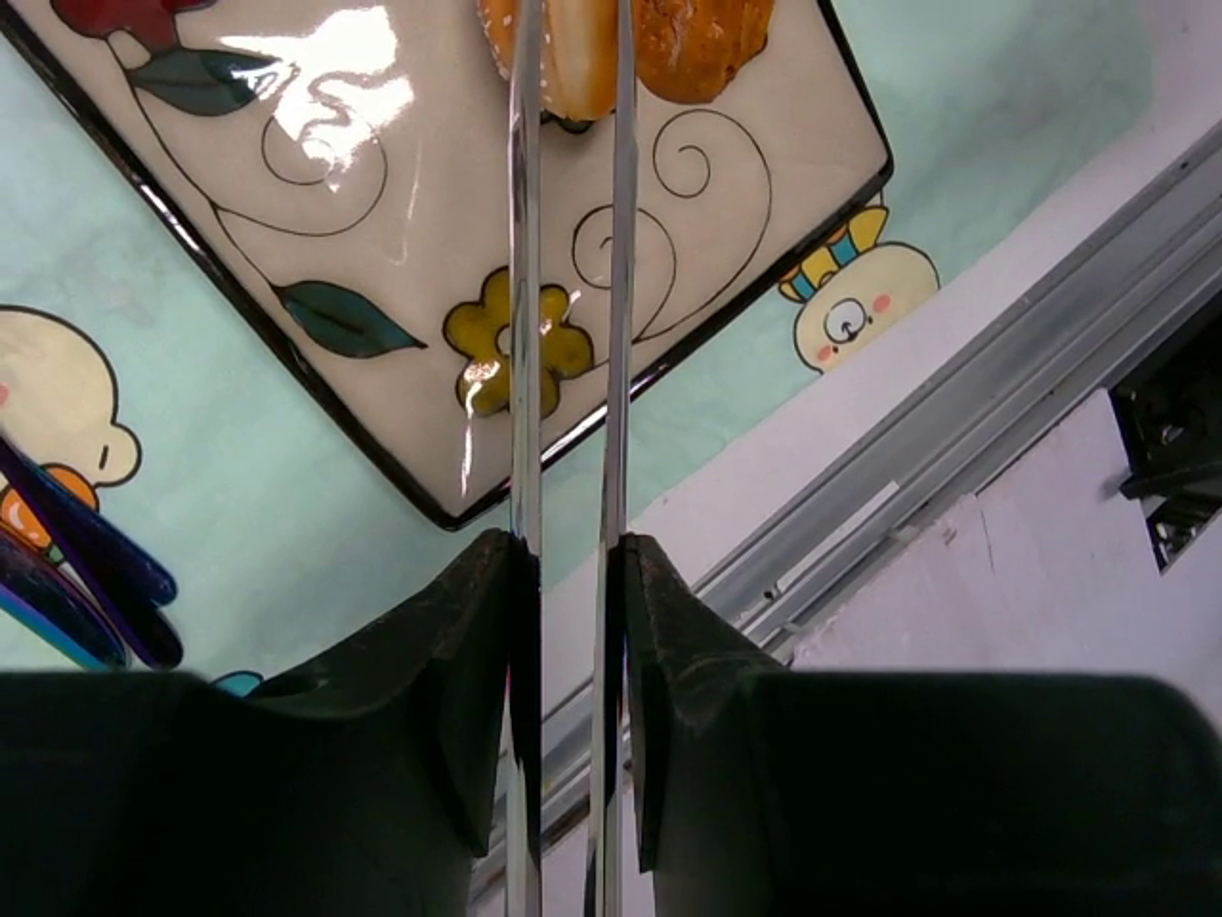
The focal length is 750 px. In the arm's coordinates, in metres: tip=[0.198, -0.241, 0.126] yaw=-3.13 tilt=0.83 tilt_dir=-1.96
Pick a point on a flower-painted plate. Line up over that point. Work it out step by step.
Flower-painted plate: pixel (316, 142)
Spot straight below the gripper: (464, 481)
Gap right in the image ≈ -0.040 m
Gap up in the image ≈ 0.099 m
Image right, in the arm's axes = (cos(yaw), sin(yaw)) = (cos(-3.13), sin(-3.13)) = (-1.000, -0.012)
Image up, in the arm's axes = (-sin(yaw), cos(yaw)) = (0.012, -1.000)
Move = gap right × image right + gap up × image up = -0.040 × (-1.000, -0.012) + 0.099 × (0.012, -1.000) = (0.041, -0.099) m
Target = tip + move = (0.198, -0.241) + (0.041, -0.099) = (0.239, -0.340) m
Length of the move = √(0.041² + (-0.099)²) = 0.107 m
Already lined up (within 0.02 m)? 0.107 ≥ 0.02, so no
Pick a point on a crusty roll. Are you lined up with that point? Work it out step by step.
Crusty roll: pixel (575, 39)
Spot straight below the gripper: (464, 481)
Gap right in the image ≈ 0.023 m
Gap up in the image ≈ 0.121 m
Image right, in the arm's axes = (cos(yaw), sin(yaw)) = (cos(-3.13), sin(-3.13)) = (-1.000, -0.012)
Image up, in the arm's axes = (-sin(yaw), cos(yaw)) = (0.012, -1.000)
Move = gap right × image right + gap up × image up = 0.023 × (-1.000, -0.012) + 0.121 × (0.012, -1.000) = (-0.022, -0.121) m
Target = tip + move = (0.198, -0.241) + (-0.022, -0.121) = (0.176, -0.362) m
Length of the move = √((-0.022)² + (-0.121)²) = 0.123 m
Lined up (within 0.02 m)? 0.123 ≥ 0.02, so no
